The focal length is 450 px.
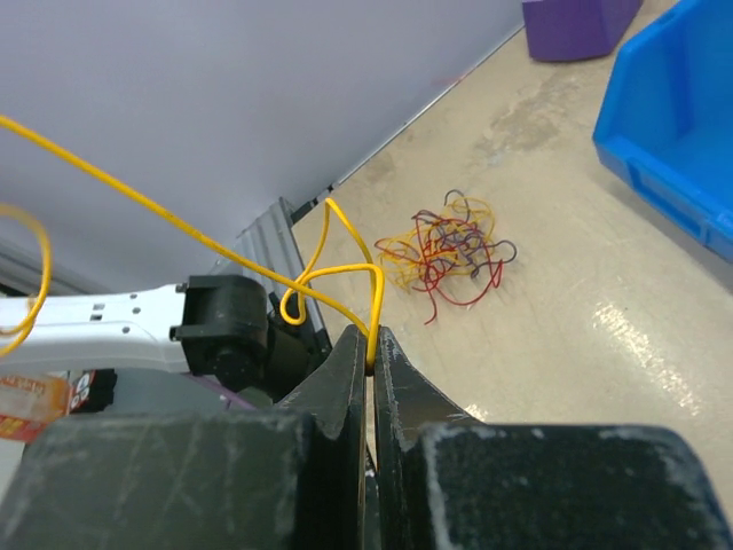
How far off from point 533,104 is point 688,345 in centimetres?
30.0

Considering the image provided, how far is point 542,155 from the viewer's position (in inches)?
17.40

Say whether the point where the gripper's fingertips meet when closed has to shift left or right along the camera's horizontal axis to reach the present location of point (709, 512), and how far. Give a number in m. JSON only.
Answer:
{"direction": "right", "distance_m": 0.024}

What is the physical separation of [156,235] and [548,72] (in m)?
0.554

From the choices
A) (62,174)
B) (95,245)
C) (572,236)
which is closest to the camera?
(572,236)

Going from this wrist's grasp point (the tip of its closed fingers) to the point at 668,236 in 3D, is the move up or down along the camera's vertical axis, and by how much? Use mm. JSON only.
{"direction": "up", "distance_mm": 52}

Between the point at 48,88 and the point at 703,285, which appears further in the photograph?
the point at 48,88

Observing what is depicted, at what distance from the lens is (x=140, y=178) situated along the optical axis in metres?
0.587

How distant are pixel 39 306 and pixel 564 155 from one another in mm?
473

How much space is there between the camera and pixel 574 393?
0.323 metres

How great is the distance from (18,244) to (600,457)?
0.742m

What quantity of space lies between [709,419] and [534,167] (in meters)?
0.263

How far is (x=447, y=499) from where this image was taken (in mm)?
30

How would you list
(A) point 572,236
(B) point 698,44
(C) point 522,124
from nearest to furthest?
(B) point 698,44
(A) point 572,236
(C) point 522,124

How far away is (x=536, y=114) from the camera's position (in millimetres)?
472

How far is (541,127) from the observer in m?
0.460

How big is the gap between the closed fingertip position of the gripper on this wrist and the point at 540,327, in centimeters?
25.1

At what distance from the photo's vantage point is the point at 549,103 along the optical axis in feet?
1.541

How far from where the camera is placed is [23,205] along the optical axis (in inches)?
22.05

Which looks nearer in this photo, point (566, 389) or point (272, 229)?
point (566, 389)

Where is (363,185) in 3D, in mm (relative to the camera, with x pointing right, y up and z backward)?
(-16, 126, -586)

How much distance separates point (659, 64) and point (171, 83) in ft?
1.629

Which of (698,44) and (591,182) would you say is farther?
(591,182)

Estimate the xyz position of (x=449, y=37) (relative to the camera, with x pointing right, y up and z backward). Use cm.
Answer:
(9.9, 32.7, -59.7)

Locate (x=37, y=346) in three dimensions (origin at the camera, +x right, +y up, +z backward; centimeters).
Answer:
(-26.7, -5.1, -35.2)

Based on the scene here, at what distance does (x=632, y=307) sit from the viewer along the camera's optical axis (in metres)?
0.328

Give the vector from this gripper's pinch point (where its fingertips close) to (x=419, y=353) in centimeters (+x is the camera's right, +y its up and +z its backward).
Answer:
(4.2, -4.8, -26.5)
